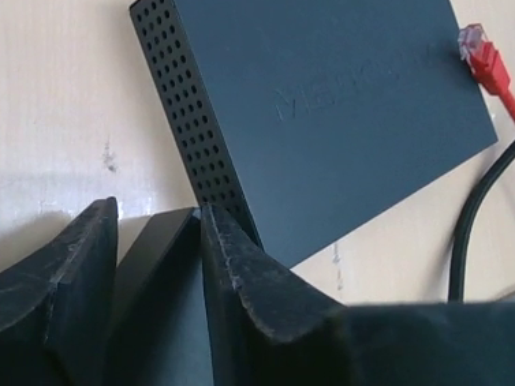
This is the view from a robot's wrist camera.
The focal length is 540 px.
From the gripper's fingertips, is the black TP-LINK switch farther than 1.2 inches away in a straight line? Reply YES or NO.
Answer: YES.
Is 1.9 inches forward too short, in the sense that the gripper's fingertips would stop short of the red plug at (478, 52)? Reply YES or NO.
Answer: YES.
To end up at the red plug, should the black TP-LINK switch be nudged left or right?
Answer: right
